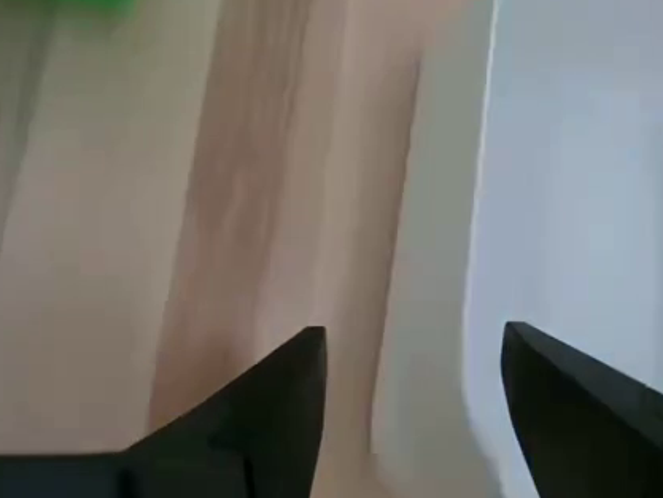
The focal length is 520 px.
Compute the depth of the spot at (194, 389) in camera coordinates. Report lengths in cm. 15.8 centimeters.
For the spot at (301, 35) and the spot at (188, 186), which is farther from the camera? The spot at (301, 35).
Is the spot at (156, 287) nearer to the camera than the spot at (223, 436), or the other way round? The spot at (223, 436).
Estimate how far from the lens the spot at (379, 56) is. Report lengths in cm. 20.9 centimeters.
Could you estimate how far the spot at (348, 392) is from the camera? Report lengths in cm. 17.5 centimeters.
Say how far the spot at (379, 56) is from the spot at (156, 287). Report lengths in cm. 12.6 centimeters.
